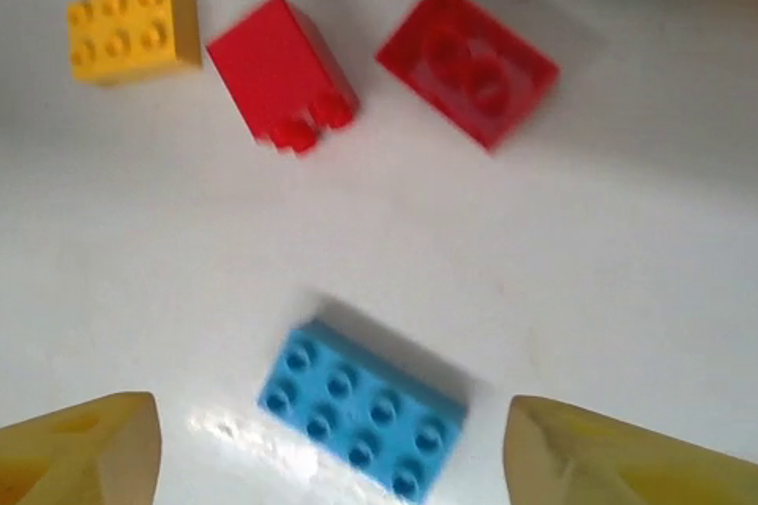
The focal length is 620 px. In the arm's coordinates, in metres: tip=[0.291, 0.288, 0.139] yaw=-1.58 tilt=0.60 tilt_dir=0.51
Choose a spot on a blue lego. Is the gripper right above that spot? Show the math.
Blue lego: pixel (395, 428)
Where the gripper would land: (448, 320)
Gap right in the image ~ -0.014 m
Gap up in the image ~ -0.032 m
Image right, in the arm's axes = (cos(yaw), sin(yaw)) = (cos(-1.58), sin(-1.58)) = (-0.009, -1.000)
Image up, in the arm's axes = (-sin(yaw), cos(yaw)) = (1.000, -0.009)
Move = gap right * image right + gap up * image up = -0.014 * (-0.009, -1.000) + (-0.032) * (1.000, -0.009) = (-0.032, 0.014) m
Goal = tip + move = (0.291, 0.288) + (-0.032, 0.014) = (0.259, 0.302) m
Length of the move = sqrt((-0.032)**2 + 0.014**2) = 0.035 m
Lined up (within 0.02 m)? 0.035 >= 0.02, so no
